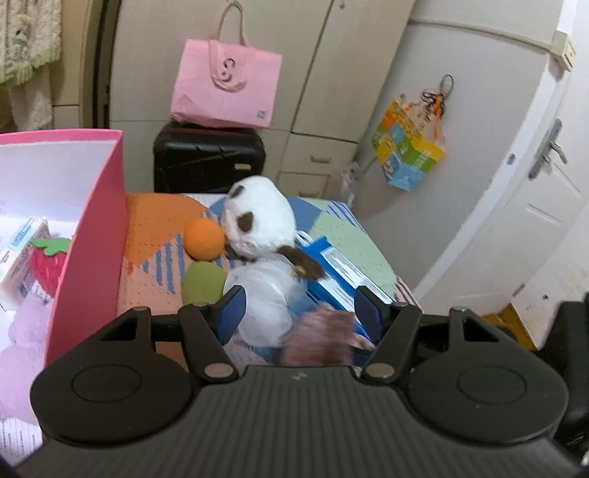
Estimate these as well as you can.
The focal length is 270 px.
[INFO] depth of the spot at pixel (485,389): 4.4 centimetres
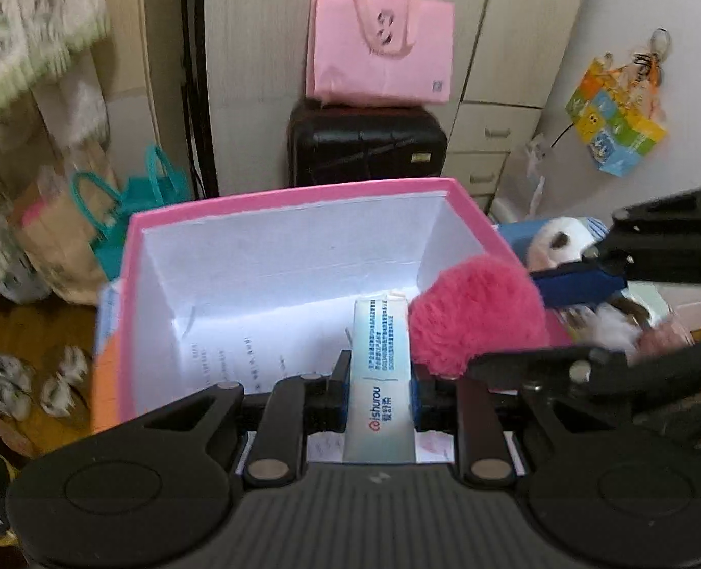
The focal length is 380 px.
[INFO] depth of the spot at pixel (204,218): 21.4 centimetres
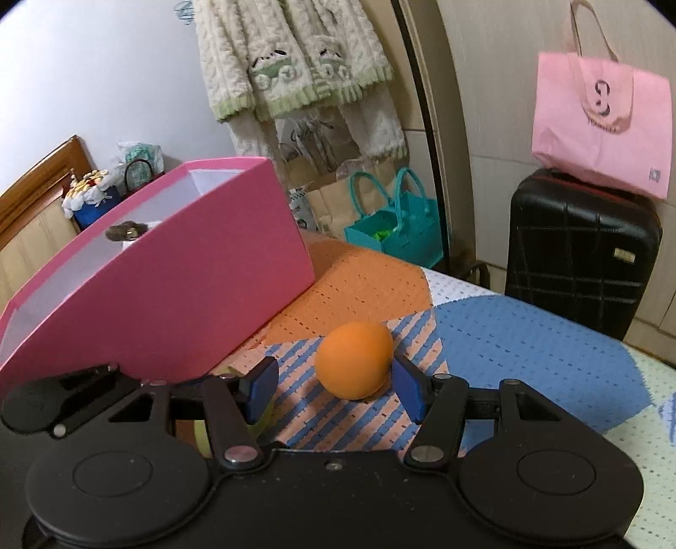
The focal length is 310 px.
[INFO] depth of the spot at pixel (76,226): 91.9 centimetres
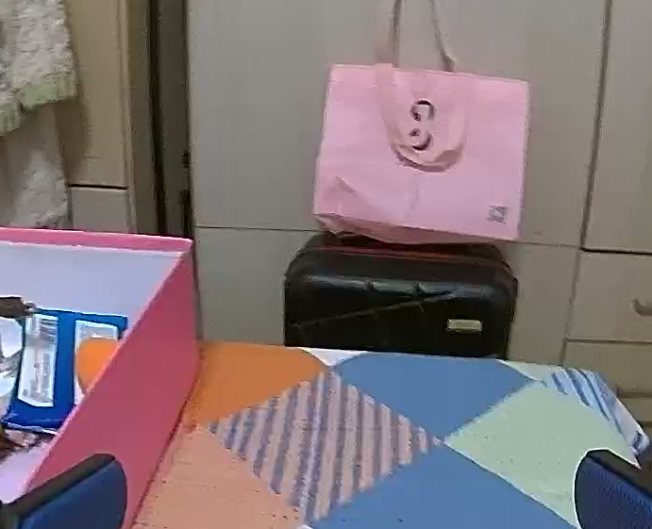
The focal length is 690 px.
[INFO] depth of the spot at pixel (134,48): 128.8 centimetres
